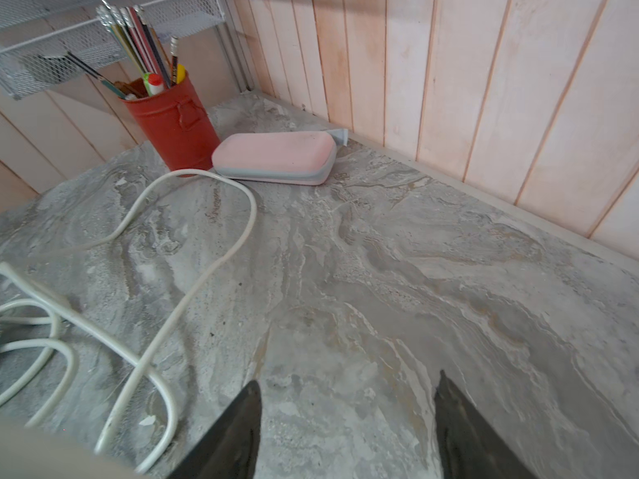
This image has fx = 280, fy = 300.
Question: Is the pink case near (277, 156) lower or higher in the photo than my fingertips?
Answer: higher

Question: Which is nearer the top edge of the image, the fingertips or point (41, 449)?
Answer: the fingertips

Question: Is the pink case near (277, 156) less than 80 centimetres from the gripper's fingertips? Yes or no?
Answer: yes

